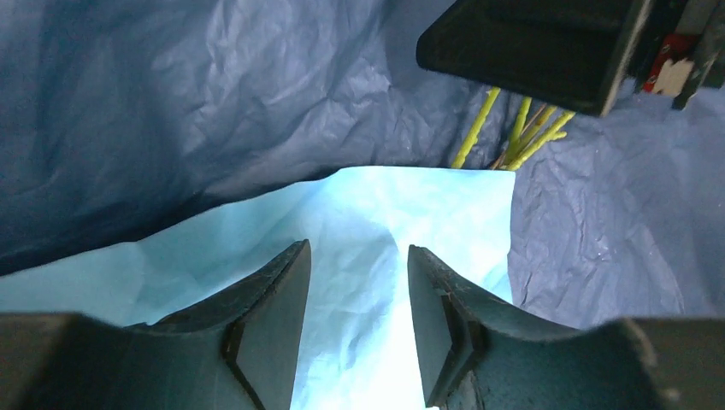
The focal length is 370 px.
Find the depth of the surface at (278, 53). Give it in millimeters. That's 156 millimeters.
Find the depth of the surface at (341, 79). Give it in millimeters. That's 165 millimeters.
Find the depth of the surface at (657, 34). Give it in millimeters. That's 122 millimeters.
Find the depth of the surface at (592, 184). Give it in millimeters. That's 240 millimeters.
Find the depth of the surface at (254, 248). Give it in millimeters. That's 147 millimeters.
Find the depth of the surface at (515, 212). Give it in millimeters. That's 214 millimeters.
